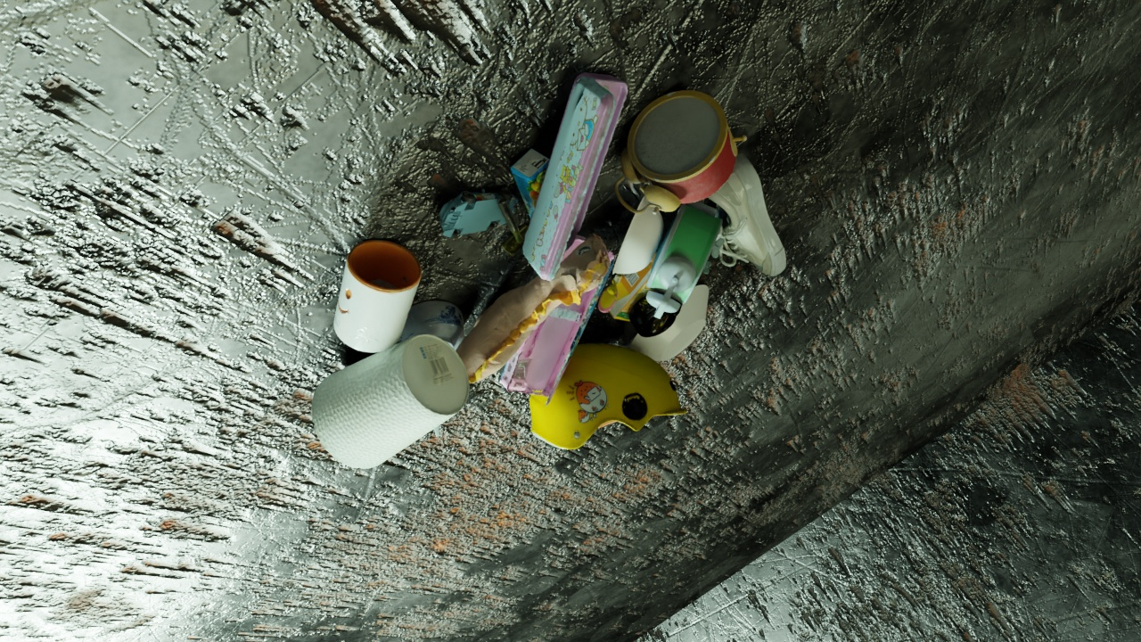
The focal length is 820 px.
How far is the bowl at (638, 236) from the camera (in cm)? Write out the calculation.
Opposite edges: (653, 206), (625, 274)
True size across the line of sight ~ 9.6 cm
Apparent size = sqrt((653 - 625)**2 + (274 - 206)**2) = 74 px
Depth = focal length * true size / apparent size = 820 * 9.6 / 74 = 106.4 cm
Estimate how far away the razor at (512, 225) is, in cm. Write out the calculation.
Opposite edges: (510, 196), (515, 254)
True size across the line of sight ~ 6.9 cm
Apparent size = sqrt((515 - 510)**2 + (254 - 196)**2) = 58 px
Depth = focal length * true size / apparent size = 820 * 6.9 / 58 = 97.6 cm
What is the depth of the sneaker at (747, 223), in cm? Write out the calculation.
Opposite edges: (737, 156), (778, 274)
True size across the line of sight ~ 18.0 cm
Apparent size = sqrt((778 - 737)**2 + (274 - 156)**2) = 125 px
Depth = focal length * true size / apparent size = 820 * 18.0 / 125 = 118.1 cm
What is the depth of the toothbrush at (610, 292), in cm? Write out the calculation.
Opposite edges: (622, 276), (599, 311)
True size across the line of sight ~ 5.8 cm
Apparent size = sqrt((622 - 599)**2 + (311 - 276)**2) = 42 px
Depth = focal length * true size / apparent size = 820 * 5.8 / 42 = 113.2 cm
